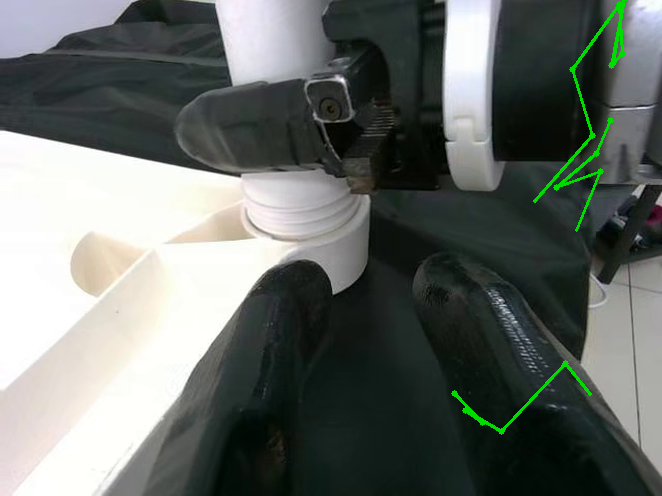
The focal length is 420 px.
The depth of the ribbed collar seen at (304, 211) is 15.7 cm.
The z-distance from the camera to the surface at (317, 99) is 10.3 cm.
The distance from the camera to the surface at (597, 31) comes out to 8.6 cm.
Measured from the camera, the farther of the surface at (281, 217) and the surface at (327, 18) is the surface at (281, 217).
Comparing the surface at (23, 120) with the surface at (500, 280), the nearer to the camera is the surface at (500, 280).
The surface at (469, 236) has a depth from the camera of 22.4 cm.
